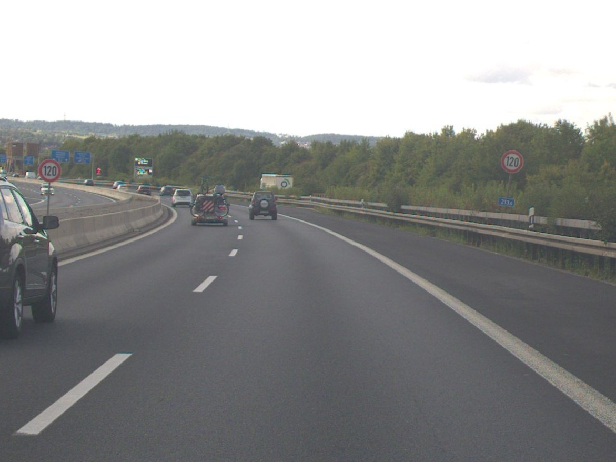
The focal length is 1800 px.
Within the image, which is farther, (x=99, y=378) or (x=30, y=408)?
(x=99, y=378)

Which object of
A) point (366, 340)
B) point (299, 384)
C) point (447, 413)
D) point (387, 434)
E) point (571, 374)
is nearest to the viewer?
point (387, 434)

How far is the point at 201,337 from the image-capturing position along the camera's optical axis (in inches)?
777

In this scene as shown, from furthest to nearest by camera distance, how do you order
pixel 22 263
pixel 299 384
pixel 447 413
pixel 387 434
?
pixel 22 263
pixel 299 384
pixel 447 413
pixel 387 434

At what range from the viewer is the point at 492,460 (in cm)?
1069

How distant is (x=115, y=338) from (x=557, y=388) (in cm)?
634

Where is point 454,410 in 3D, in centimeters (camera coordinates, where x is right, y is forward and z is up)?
(107, 1316, -130)

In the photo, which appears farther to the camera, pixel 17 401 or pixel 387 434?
pixel 17 401

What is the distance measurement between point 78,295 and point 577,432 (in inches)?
640

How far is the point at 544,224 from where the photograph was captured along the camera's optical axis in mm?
50862

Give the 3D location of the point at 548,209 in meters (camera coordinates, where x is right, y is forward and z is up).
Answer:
(6.59, 49.31, 0.60)

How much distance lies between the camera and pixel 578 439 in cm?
1183

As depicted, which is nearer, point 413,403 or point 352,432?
point 352,432

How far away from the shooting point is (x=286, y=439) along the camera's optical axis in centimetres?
1151

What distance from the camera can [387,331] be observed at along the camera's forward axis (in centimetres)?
2085

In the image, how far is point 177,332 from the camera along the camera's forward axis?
809 inches

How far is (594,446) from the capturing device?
11.3 meters

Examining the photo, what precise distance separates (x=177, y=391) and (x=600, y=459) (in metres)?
4.47

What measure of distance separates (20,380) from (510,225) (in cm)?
4317

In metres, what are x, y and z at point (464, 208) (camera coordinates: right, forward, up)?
(6.29, 72.58, 0.90)

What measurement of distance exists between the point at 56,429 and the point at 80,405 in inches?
52.8

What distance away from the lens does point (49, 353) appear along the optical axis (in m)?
17.7

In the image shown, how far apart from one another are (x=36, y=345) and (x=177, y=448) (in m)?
7.61
